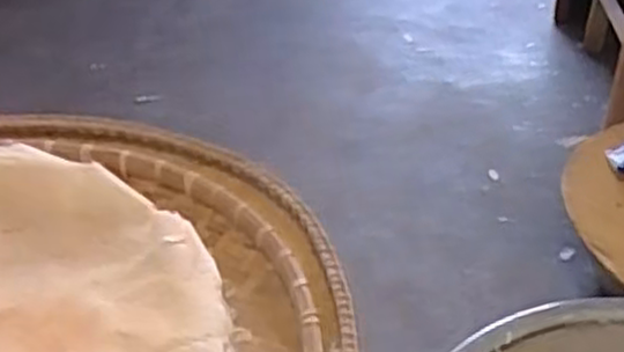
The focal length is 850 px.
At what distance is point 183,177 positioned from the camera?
111.5 cm

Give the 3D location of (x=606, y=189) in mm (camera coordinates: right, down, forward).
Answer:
(488, 24, 1373)

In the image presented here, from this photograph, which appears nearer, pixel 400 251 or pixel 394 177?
pixel 400 251

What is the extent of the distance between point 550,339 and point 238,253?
369 mm

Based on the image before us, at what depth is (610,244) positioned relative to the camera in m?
1.362

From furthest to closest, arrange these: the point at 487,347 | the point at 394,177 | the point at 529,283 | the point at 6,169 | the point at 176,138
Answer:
the point at 394,177 > the point at 529,283 > the point at 176,138 > the point at 6,169 > the point at 487,347

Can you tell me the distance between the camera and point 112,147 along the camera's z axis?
1157mm

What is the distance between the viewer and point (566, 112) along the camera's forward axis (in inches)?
72.87

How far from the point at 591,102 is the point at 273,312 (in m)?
1.221

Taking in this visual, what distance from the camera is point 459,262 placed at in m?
1.543

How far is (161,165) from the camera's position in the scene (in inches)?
44.39

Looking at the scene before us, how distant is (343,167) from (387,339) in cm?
53.1

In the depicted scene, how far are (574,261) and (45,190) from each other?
0.933m

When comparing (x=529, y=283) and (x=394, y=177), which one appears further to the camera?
(x=394, y=177)

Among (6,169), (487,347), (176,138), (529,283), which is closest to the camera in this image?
(487,347)

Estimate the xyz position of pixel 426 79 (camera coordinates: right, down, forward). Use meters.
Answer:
(0.270, -0.226, 1.978)

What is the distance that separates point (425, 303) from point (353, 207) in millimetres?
294

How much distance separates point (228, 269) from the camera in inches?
40.27

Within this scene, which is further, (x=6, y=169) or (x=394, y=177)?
(x=394, y=177)

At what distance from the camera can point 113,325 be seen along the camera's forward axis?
86.3 centimetres

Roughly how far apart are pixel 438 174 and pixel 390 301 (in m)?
0.445

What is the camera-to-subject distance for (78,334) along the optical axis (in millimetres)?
866

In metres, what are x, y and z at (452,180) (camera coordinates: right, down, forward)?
(0.308, 0.010, 1.851)
